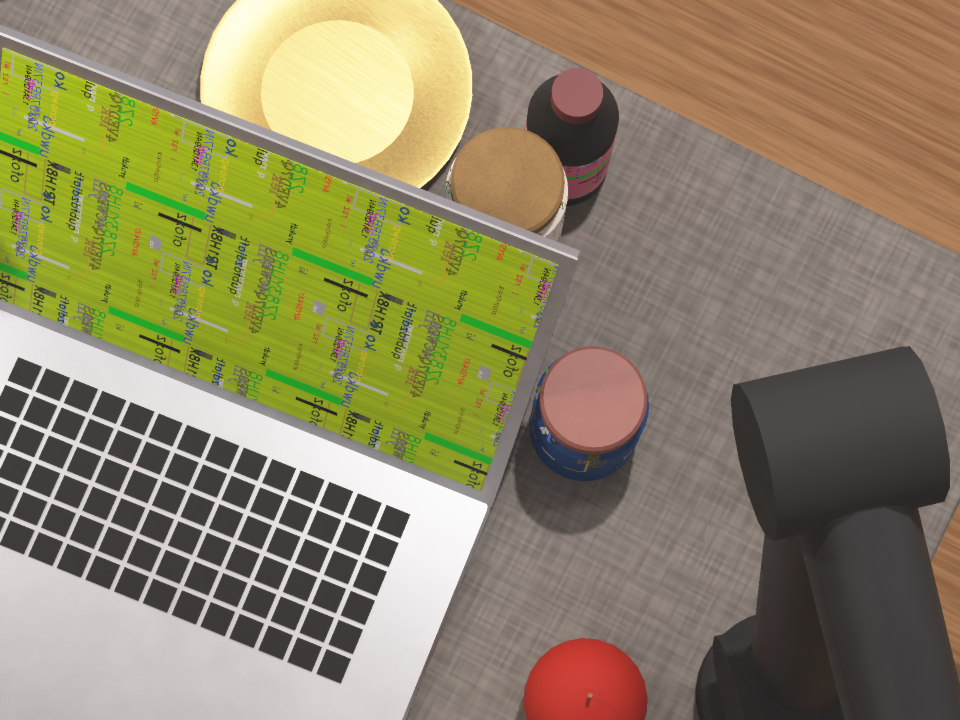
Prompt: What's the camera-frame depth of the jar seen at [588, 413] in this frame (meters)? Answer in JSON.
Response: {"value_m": 1.30}

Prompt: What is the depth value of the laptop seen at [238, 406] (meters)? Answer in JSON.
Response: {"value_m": 1.38}

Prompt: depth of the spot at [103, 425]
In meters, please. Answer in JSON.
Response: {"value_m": 1.38}

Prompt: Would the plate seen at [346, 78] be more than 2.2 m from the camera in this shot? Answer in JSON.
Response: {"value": false}

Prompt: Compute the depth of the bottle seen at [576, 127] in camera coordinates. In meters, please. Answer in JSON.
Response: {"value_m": 1.31}

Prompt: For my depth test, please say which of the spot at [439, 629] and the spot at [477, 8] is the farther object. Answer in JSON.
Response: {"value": "spot at [477, 8]"}

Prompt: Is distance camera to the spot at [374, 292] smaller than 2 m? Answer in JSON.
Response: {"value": true}

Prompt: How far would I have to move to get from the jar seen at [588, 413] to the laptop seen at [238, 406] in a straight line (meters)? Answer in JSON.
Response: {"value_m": 0.23}

